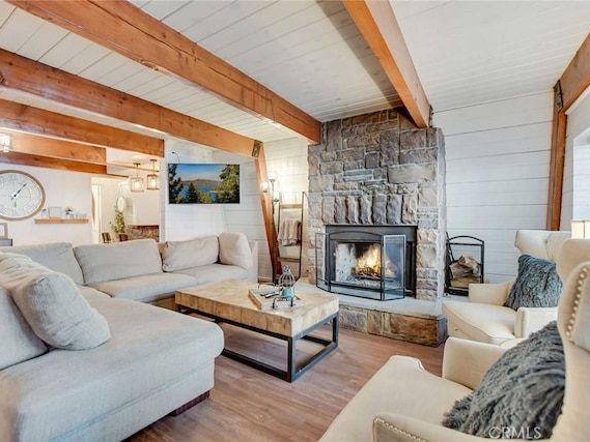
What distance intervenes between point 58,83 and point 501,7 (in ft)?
10.8

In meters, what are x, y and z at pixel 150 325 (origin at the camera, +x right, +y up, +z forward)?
(-0.87, -0.63, 1.82)

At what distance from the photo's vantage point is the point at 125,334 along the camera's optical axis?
66.1 inches

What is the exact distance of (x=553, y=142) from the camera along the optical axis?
308 cm

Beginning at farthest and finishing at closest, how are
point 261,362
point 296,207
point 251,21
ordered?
1. point 296,207
2. point 261,362
3. point 251,21

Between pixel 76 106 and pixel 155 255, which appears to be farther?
pixel 155 255

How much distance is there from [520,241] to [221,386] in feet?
8.80

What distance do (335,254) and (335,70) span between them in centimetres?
213

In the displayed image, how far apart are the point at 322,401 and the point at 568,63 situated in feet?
10.3

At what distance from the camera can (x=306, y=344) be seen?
2.80 meters

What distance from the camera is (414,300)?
3.32m

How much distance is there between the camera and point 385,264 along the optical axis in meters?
3.43

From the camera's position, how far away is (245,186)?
5.44 metres

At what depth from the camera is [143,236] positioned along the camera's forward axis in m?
7.31

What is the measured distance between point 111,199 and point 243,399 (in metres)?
8.25

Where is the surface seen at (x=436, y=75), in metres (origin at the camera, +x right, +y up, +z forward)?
(1.20, 1.25, 2.69)

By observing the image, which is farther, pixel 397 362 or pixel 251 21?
pixel 251 21

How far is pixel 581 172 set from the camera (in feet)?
9.03

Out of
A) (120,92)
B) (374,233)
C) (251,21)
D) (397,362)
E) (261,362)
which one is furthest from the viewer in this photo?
(374,233)

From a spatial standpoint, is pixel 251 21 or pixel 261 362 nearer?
pixel 251 21

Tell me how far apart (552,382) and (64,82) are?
11.5 feet

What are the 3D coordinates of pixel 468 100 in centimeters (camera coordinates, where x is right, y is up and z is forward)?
(177, 124, 326)

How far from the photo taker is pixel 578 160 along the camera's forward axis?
278cm
